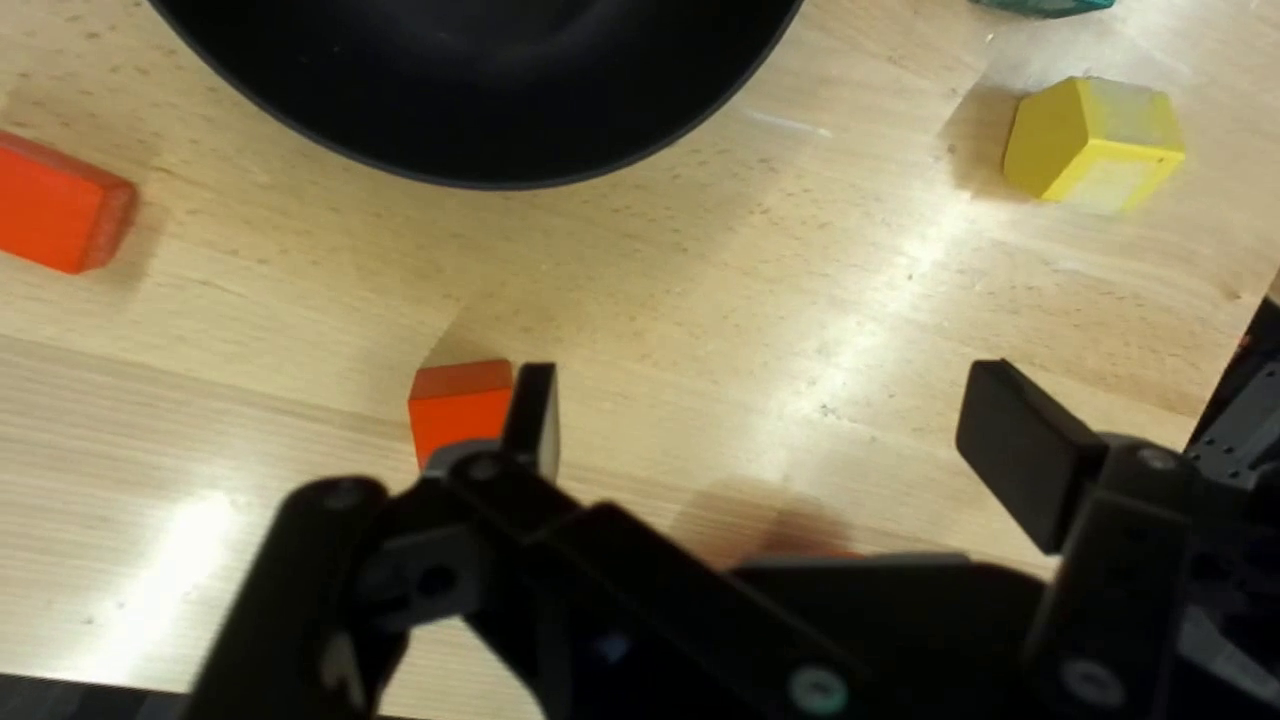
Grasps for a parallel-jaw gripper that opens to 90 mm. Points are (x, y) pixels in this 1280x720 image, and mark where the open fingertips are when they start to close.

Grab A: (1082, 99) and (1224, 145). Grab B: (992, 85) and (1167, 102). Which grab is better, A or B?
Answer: B

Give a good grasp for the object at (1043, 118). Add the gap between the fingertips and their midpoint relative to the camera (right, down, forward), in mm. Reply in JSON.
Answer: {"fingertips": [[1022, 254], [1083, 22]], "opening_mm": 82, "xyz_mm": [151, -81, 271]}

